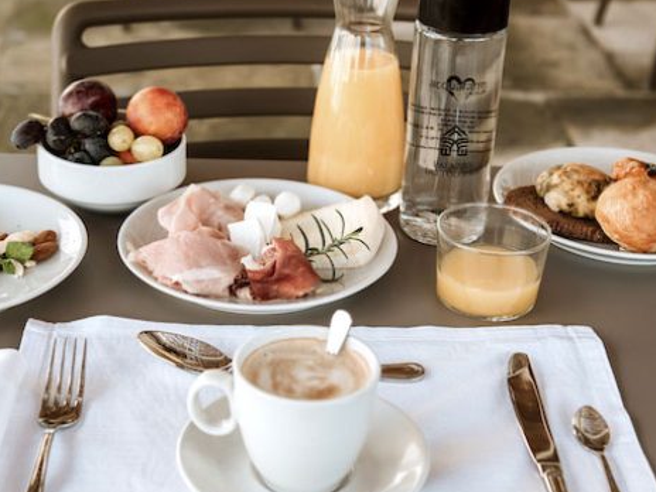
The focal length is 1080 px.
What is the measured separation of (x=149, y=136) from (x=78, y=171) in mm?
85

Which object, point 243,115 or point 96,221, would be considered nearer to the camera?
point 96,221

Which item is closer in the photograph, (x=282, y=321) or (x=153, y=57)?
(x=282, y=321)

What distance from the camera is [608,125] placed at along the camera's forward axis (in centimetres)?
304

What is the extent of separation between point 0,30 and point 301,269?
9.25ft

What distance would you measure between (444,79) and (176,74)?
7.41ft

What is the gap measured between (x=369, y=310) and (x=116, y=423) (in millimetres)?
269

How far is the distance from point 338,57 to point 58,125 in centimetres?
29

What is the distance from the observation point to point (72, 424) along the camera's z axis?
78cm

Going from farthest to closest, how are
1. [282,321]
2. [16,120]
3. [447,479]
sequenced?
[16,120] > [282,321] > [447,479]

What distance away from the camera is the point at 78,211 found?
1112 mm

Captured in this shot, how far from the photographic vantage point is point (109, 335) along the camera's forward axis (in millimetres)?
895

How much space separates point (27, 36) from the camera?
11.2 ft

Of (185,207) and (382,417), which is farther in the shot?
(185,207)

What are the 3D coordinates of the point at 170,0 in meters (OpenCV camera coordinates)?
(-0.22, -0.34, 1.49)

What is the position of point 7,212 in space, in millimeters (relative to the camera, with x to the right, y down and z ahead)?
(-322, -33, 1084)

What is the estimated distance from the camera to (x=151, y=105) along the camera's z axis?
1092 mm

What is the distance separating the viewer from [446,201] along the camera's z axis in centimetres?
109

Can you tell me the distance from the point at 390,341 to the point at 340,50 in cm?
34

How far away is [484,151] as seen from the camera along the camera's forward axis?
106 cm

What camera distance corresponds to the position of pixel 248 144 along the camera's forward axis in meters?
1.54

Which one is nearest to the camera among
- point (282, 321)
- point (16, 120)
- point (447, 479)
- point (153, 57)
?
point (447, 479)

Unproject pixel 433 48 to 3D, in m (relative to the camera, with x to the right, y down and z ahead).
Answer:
(0.10, -0.19, 1.02)
